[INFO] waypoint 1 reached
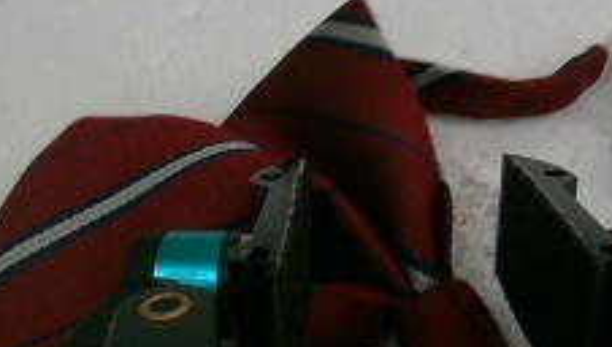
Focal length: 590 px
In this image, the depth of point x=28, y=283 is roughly 10.4 cm.
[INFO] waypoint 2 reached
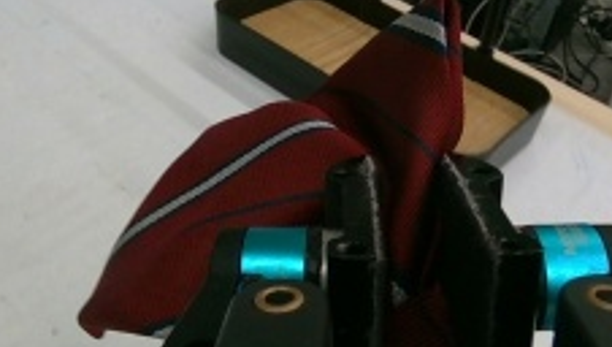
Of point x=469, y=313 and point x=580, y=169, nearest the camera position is point x=469, y=313.
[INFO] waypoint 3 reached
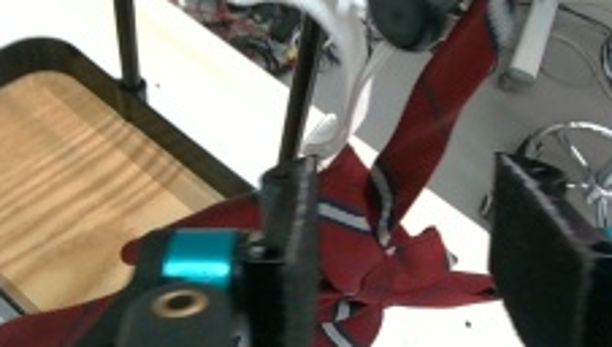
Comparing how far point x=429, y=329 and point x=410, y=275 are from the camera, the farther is point x=429, y=329.
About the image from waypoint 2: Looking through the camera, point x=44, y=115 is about 32.0 cm away.
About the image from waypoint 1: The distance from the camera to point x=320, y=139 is 11.2 cm.
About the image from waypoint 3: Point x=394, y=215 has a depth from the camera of 14.0 cm.
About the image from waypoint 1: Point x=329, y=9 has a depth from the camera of 15.7 cm.
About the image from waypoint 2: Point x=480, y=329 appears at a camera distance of 8.5 cm.
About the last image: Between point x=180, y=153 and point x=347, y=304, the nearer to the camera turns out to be point x=347, y=304.
